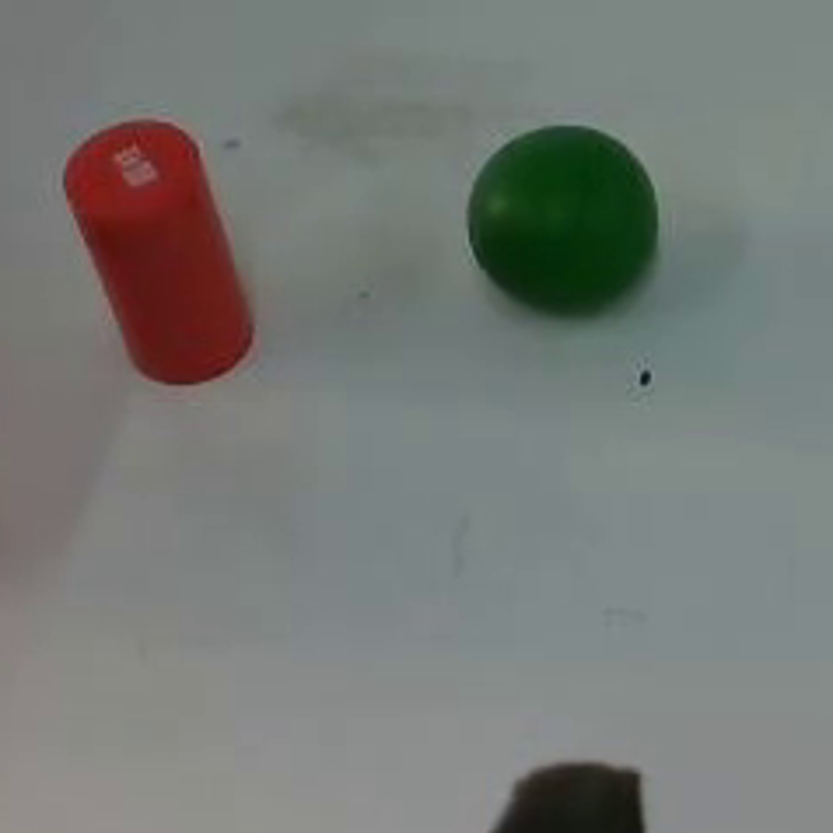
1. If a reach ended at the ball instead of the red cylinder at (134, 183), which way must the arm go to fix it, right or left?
left
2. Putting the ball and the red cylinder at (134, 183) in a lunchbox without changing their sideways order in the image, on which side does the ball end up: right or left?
right
